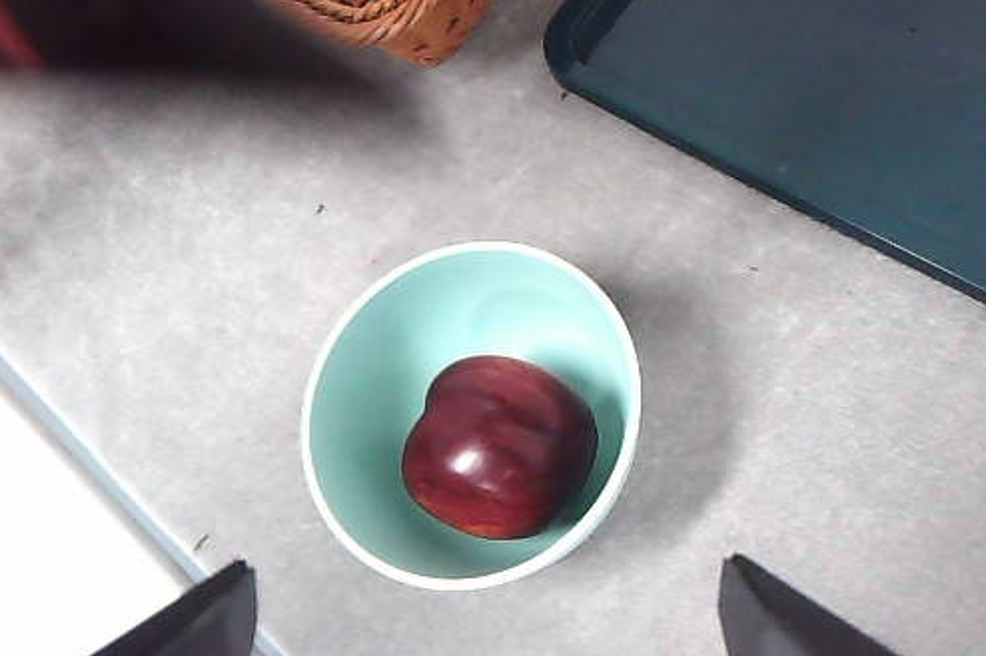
sideways alignment to the teal bowl located at x=513, y=300: right by 1 cm
the teal bowl located at x=513, y=300 distance to camera: 34 cm
